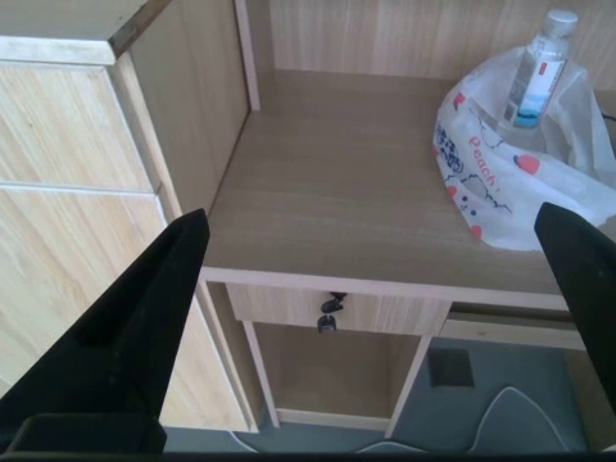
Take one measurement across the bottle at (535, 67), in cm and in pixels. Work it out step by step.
Actual span: about 4.9 cm
Edges: (521, 61), (558, 77)
Apparent span = sqrt((558 - 521)^2 + (77 - 61)^2) = 40 px
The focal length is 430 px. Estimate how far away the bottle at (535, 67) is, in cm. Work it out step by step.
Distance from the camera = focal length * actual span / apparent span = 430 * 4.9 / 40 = 52.7 cm
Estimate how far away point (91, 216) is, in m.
0.429
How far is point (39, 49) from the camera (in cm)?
30.0
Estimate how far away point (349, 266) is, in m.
0.482
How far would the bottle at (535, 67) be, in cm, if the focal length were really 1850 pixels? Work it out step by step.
Distance from the camera = focal length * actual span / apparent span = 1850 * 4.9 / 40 = 226.6 cm
